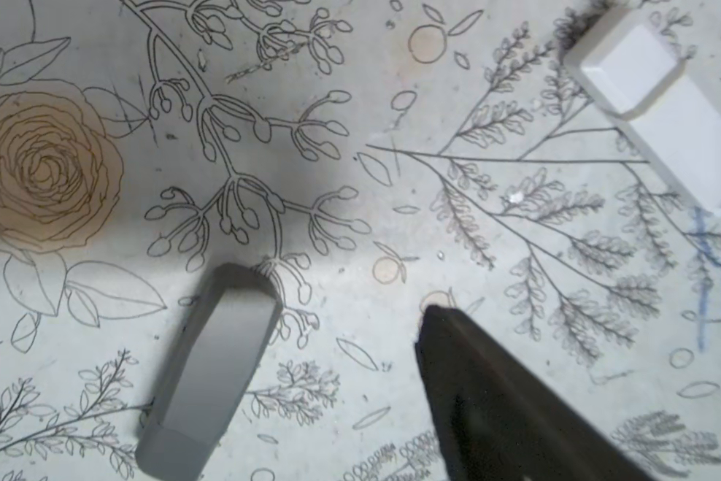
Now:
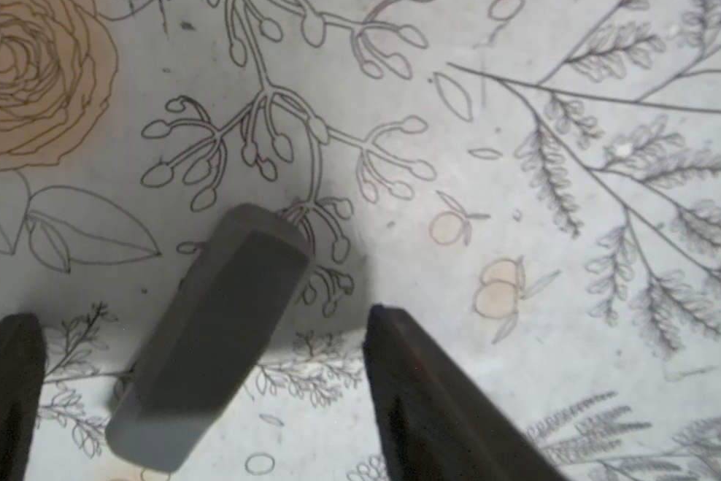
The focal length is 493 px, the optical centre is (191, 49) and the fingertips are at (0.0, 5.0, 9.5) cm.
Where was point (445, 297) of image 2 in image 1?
[394, 325]
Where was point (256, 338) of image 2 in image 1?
[247, 367]
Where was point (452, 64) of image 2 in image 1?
[370, 145]
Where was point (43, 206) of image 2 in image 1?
[76, 277]
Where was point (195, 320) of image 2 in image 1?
[196, 357]
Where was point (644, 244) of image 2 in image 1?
[549, 270]
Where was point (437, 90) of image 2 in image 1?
[361, 165]
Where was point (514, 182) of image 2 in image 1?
[434, 229]
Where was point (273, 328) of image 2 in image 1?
[259, 360]
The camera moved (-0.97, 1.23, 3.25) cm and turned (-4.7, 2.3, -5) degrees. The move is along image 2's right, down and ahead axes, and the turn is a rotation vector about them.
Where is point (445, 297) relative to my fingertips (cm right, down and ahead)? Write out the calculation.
Same point in image 1: (394, 325)
Lens distortion: small
With the camera's turn undone = (394, 325) rotated by (4.7, -2.3, 5) degrees = (342, 285)
Shift in x = 342 - 445 = -103 px
Pixels from centre = 342 - 191 = 151 px
Depth = (focal length × move right - pixels from centre × move ahead) / shift = (493 × (-0.97) - 151 × 3.25) / (-103) = (-478.21 - 490.75) / (-103) = -968.96 / (-103) = 9.4 cm
Right of the camera ≈ 4.8 cm
Down from the camera ≈ 4.4 cm
Offset = (right, down, depth) - fingertips = (4.8, 4.4, 9.4) - (0.0, 5.0, 9.5) = (4.8, -0.6, -0.1) cm
Between the fingers? maybe
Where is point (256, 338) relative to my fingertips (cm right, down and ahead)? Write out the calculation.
Same point in image 1: (247, 367)
Lens distortion: small
With the camera's turn undone = (247, 367) rotated by (4.7, -2.3, 5) degrees = (200, 314)
Shift in x = 200 - 256 = -56 px
Pixels from centre = 200 - 191 = 9 px
Depth = (focal length × move right - pixels from centre × move ahead) / shift = (493 × (-0.97) - 9 × 3.25) / (-56) = (-478.21 - 29.25) / (-56) = -507.46 / (-56) = 9.1 cm
Right of the camera ≈ 1.2 cm
Down from the camera ≈ 5.0 cm
Offset = (right, down, depth) - fingertips = (1.2, 5.0, 9.1) - (0.0, 5.0, 9.5) = (1.2, 0.0, -0.4) cm
Between the fingers? yes
